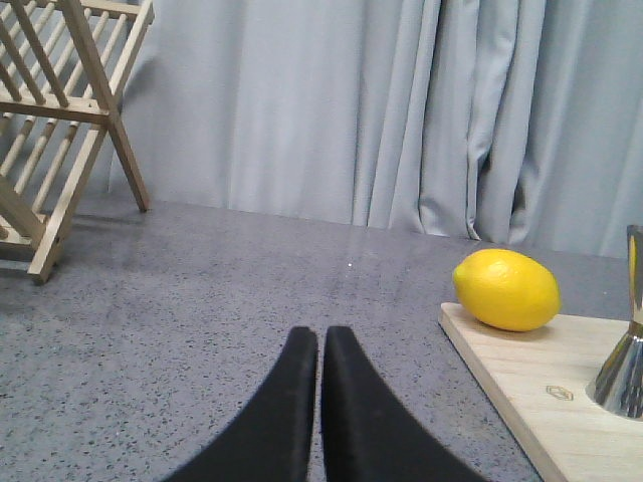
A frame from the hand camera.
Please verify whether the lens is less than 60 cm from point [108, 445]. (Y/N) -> Y
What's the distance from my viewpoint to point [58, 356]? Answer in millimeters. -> Approximately 325 mm.
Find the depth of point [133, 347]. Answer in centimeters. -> Approximately 34.7 cm.
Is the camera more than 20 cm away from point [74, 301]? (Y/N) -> Y
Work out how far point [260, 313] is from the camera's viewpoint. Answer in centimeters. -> I'd say 42.8 cm.
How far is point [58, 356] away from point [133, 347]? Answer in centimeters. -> ~4.5 cm
